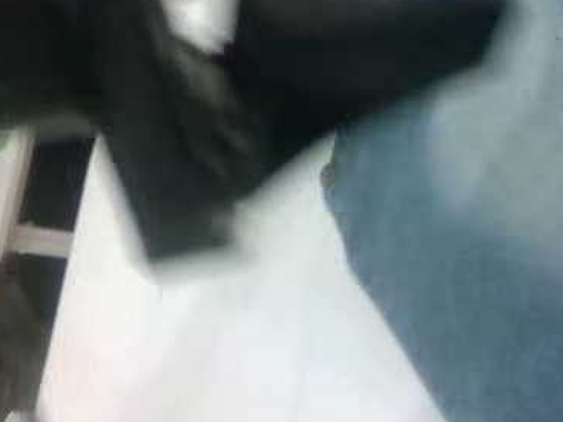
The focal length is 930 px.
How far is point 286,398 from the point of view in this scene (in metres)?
0.49

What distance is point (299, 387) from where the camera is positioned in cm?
47.8

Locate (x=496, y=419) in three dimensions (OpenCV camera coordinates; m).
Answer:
(0.074, 0.072, 0.318)

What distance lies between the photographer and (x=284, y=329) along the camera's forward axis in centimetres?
50.1

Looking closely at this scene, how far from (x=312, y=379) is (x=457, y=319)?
0.461 ft

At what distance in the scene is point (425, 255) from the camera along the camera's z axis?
36.5 centimetres

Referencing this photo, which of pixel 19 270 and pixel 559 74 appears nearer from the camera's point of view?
pixel 559 74

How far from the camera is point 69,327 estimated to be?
834mm

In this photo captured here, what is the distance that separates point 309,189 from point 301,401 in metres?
0.11

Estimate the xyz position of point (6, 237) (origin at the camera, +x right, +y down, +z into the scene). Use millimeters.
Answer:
(-465, 45, 1636)

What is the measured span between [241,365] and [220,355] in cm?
3.0

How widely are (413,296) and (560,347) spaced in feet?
0.27

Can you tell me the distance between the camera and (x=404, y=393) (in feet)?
1.31

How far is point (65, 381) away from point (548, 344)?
599 millimetres

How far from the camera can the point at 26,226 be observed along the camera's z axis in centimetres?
169.8

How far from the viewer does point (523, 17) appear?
33.3 centimetres

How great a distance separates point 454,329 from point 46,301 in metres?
1.52

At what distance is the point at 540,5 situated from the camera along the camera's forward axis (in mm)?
325

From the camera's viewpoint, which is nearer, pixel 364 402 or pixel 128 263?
pixel 364 402

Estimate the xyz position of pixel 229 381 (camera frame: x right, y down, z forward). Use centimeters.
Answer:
(-3.0, 10.0, 55.1)

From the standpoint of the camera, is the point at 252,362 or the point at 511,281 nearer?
the point at 511,281

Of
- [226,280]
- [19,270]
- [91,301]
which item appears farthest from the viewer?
[19,270]

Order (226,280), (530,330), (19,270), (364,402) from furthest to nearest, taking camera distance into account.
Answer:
1. (19,270)
2. (226,280)
3. (364,402)
4. (530,330)
